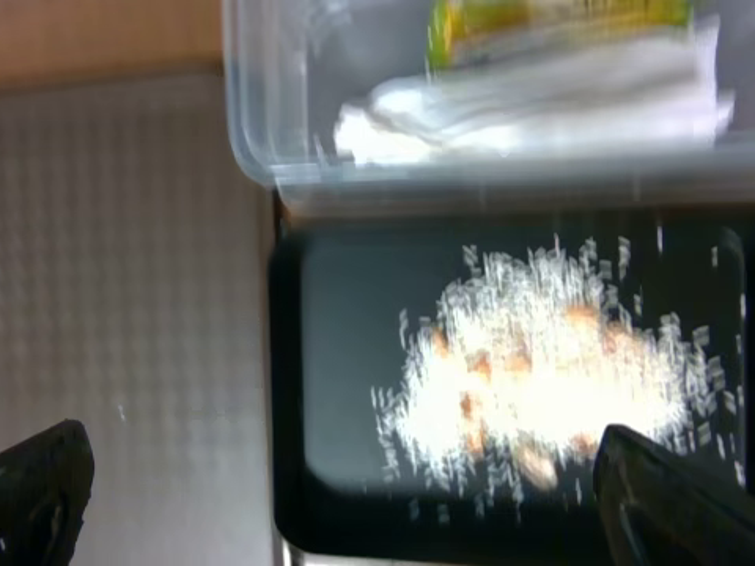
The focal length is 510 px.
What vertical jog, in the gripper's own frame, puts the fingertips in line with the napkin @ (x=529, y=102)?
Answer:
Just 1.8 inches up.
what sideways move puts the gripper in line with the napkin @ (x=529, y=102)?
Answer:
4.0 inches right, approximately.
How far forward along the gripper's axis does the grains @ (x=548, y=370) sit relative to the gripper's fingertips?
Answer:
Approximately 6.8 inches.
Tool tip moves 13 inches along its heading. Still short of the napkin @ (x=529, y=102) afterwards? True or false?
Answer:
false
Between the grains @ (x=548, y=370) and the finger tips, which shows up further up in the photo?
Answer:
The grains @ (x=548, y=370) is further up in the photo.
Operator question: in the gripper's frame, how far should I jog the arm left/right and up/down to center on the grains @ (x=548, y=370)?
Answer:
It's 4.7 inches right and 3.8 inches down in the gripper's frame.
